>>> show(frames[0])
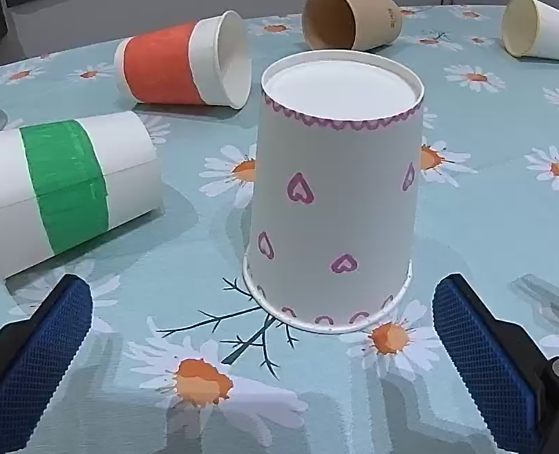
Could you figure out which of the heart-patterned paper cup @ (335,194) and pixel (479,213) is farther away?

Pixel (479,213).

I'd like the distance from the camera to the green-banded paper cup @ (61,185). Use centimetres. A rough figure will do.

The depth is 16 cm.

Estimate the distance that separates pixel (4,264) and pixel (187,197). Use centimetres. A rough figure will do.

Close to 11 cm.

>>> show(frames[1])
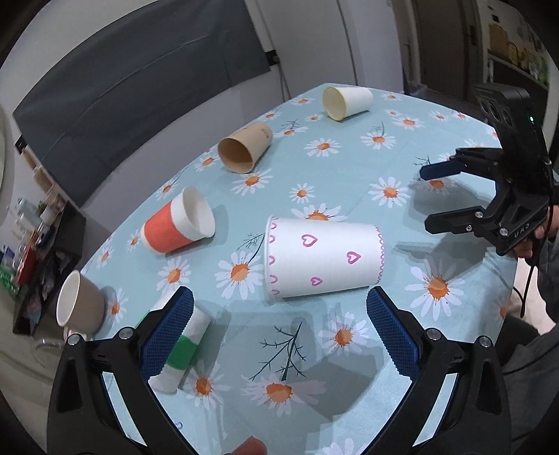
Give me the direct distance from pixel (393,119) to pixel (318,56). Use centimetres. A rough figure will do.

roughly 68 cm

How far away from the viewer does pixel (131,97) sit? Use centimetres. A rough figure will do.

Close to 59 cm.

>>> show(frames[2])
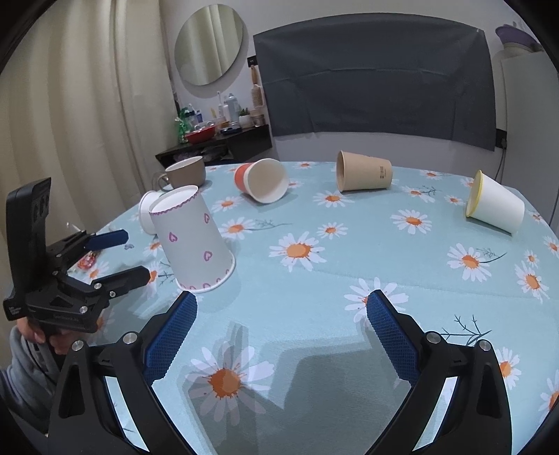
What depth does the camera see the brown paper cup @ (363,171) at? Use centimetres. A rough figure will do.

I'd say 31 cm.

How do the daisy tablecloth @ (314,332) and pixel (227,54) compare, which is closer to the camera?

That's the daisy tablecloth @ (314,332).

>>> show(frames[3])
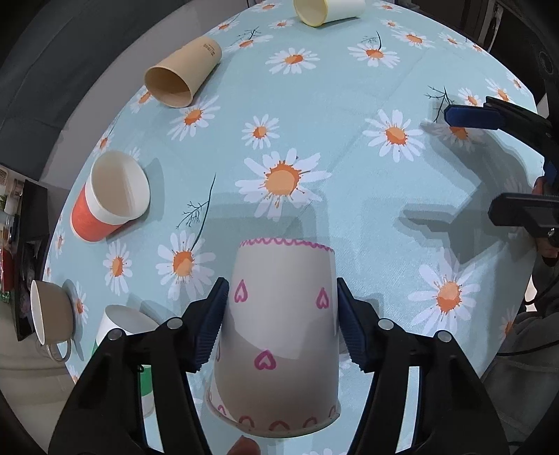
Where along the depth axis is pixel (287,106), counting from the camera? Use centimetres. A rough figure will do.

That's 17 cm.

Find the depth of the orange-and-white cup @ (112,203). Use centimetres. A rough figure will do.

It's 15 cm away.

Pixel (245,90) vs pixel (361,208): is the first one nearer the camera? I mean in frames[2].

No

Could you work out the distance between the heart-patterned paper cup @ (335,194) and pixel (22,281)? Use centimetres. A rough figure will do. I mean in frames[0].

16 cm

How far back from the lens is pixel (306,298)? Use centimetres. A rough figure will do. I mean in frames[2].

I'd estimate 18 cm.

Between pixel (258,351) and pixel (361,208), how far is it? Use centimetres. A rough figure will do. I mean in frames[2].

Best guess: 23 cm.

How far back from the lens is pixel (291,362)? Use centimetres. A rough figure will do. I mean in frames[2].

Pixel (291,362) sits about 13 cm away.

